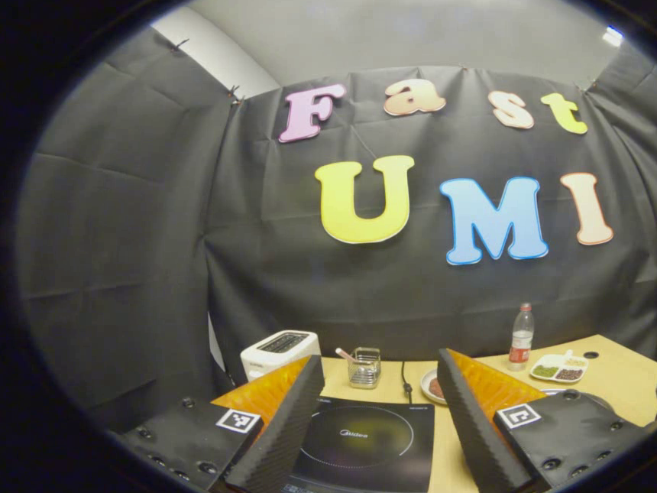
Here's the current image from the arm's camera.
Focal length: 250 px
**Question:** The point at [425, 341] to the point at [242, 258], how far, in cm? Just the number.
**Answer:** 77.3

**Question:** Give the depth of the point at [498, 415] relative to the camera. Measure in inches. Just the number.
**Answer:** 2.0

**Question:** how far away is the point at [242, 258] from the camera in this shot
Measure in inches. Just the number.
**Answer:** 37.5

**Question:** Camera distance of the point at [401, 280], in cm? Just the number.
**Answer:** 77.3

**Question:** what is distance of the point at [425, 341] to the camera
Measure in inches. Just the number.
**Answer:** 28.4

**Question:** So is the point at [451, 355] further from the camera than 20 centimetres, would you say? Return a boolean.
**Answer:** False

